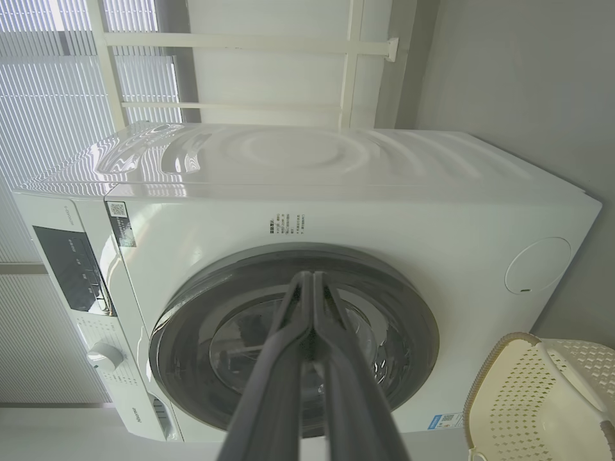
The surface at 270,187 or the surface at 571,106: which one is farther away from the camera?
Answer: the surface at 571,106
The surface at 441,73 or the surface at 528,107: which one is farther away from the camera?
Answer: the surface at 441,73
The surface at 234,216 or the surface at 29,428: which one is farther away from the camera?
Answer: the surface at 29,428
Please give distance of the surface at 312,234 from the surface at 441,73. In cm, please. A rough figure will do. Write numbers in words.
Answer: eighty-six centimetres
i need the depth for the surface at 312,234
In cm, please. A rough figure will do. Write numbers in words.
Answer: forty-four centimetres
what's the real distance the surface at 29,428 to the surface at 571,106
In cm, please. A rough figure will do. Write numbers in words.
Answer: three hundred three centimetres
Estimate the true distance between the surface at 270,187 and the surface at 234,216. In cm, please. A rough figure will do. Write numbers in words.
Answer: seven centimetres
